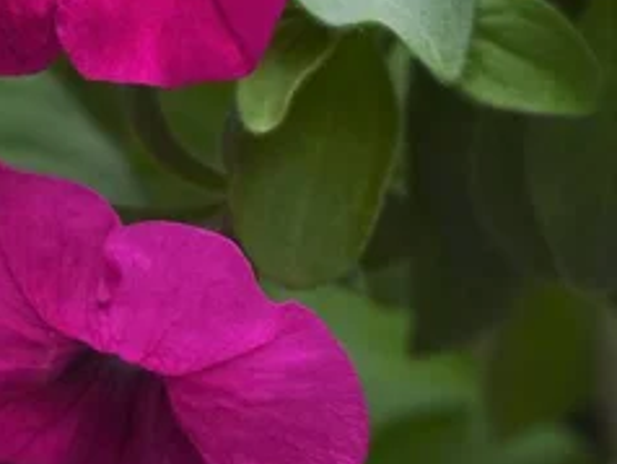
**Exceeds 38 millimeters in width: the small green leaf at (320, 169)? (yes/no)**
no

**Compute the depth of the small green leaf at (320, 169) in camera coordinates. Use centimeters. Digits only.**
33.2

